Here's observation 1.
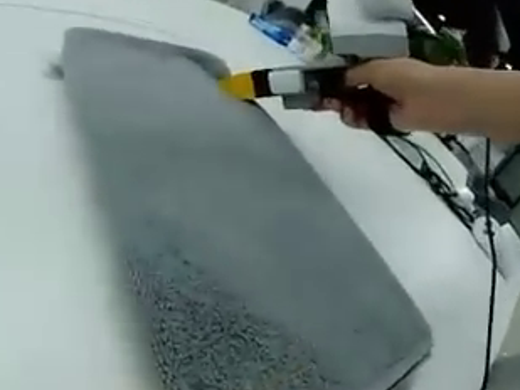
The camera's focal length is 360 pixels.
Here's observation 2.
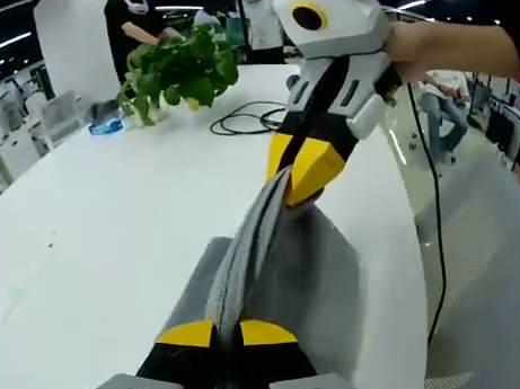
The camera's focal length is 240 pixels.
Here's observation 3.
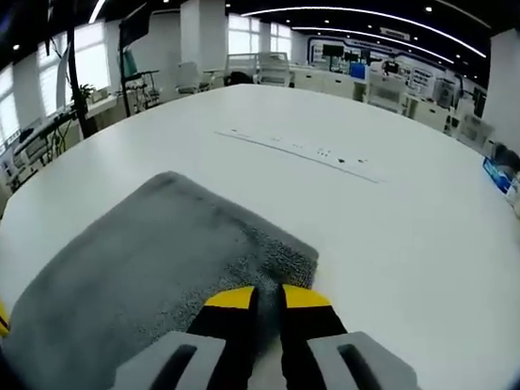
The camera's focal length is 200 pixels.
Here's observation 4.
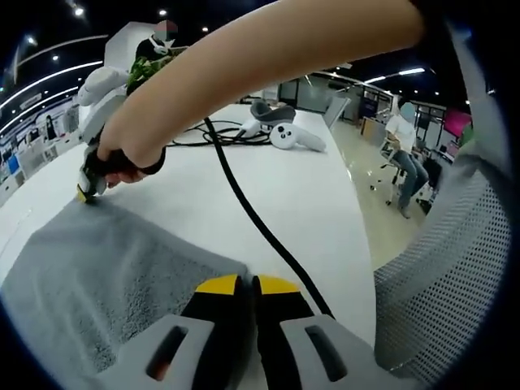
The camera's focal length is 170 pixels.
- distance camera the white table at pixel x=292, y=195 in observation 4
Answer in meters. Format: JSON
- {"result_m": 0.232}
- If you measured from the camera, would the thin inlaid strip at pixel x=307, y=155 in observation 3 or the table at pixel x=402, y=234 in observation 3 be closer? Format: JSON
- {"result": "table"}
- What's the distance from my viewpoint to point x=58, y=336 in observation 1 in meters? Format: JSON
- {"result_m": 0.109}
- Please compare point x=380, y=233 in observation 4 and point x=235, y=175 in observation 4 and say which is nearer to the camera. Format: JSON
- {"result": "point x=235, y=175 in observation 4"}
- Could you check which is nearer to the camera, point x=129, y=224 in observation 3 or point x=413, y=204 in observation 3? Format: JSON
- {"result": "point x=129, y=224 in observation 3"}
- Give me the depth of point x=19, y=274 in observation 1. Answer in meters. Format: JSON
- {"result_m": 0.117}
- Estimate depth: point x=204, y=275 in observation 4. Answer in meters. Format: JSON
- {"result_m": 0.126}
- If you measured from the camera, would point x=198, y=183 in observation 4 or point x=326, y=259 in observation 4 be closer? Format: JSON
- {"result": "point x=326, y=259 in observation 4"}
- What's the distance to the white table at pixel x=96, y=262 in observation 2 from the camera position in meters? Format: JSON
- {"result_m": 0.284}
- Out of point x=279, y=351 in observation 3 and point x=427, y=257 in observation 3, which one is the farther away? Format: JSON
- {"result": "point x=427, y=257 in observation 3"}
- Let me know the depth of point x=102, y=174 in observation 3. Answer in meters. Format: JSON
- {"result_m": 0.260}
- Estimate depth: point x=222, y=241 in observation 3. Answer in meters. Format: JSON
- {"result_m": 0.138}
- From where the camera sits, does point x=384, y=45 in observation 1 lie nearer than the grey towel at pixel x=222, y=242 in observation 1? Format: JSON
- {"result": false}
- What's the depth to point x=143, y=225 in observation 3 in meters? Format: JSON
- {"result_m": 0.152}
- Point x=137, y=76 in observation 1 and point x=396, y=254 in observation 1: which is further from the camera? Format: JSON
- {"result": "point x=396, y=254 in observation 1"}
